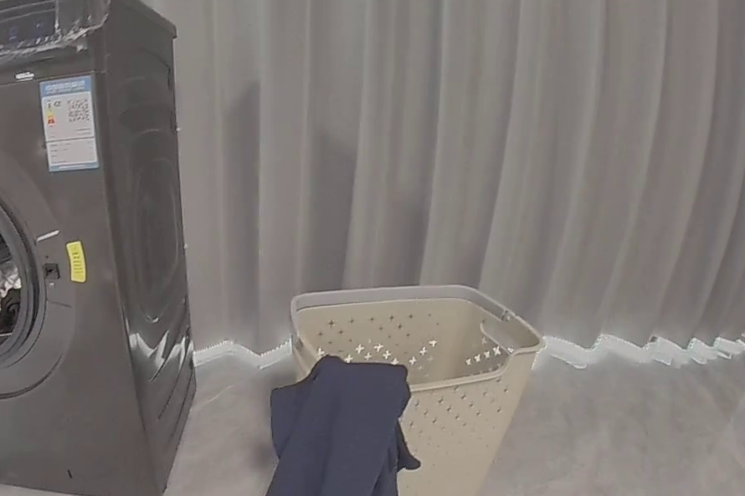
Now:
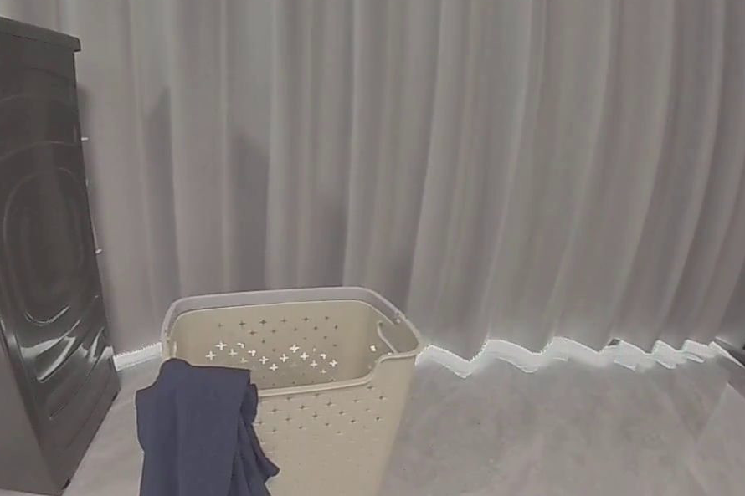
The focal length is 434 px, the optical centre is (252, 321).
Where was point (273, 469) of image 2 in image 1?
[414, 463]
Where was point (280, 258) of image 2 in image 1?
[360, 257]
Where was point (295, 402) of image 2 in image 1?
[435, 396]
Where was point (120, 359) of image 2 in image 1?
[195, 358]
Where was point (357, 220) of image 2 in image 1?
[436, 220]
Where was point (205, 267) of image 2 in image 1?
[282, 265]
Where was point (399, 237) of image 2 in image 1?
[472, 237]
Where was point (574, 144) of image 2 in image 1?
[630, 152]
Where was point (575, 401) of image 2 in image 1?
[628, 395]
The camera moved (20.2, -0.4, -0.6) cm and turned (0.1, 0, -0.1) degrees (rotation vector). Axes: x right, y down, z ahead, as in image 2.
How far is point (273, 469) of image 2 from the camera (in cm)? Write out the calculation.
In image 1: (414, 463)
Lens distortion: too large to triangulate
Estimated depth ≈ 60.0 cm
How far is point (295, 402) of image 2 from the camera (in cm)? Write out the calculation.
In image 1: (435, 396)
Lens distortion: too large to triangulate
Estimated depth ≈ 58.1 cm
